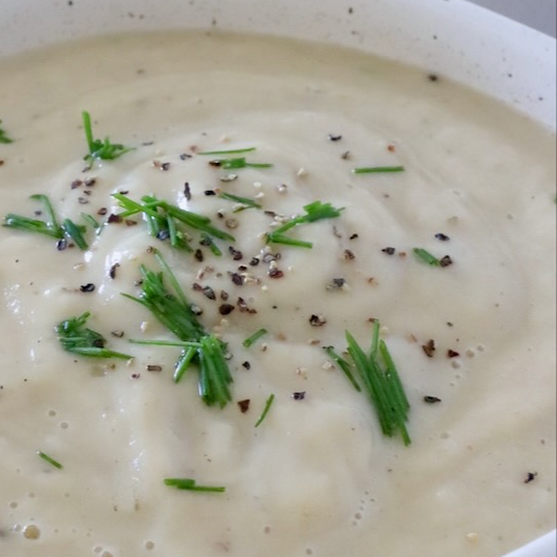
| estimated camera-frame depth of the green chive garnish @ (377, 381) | 36.9 centimeters |
